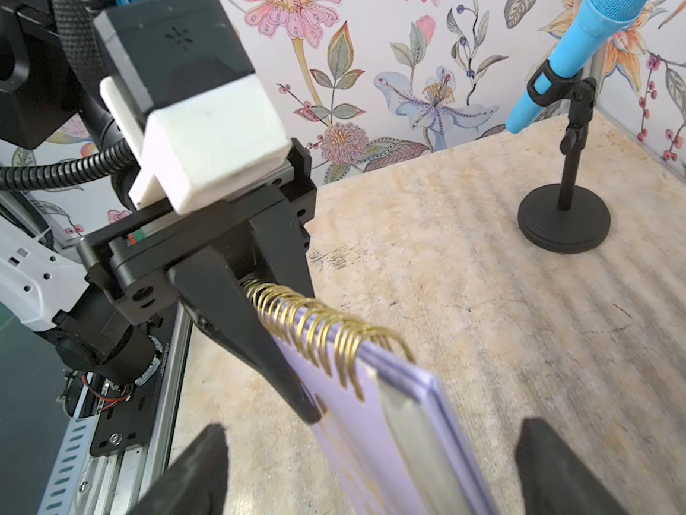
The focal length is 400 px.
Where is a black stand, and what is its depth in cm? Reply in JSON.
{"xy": [563, 215], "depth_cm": 54.0}
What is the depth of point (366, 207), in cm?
66.8
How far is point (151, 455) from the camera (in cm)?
45.9
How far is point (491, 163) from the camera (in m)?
0.671
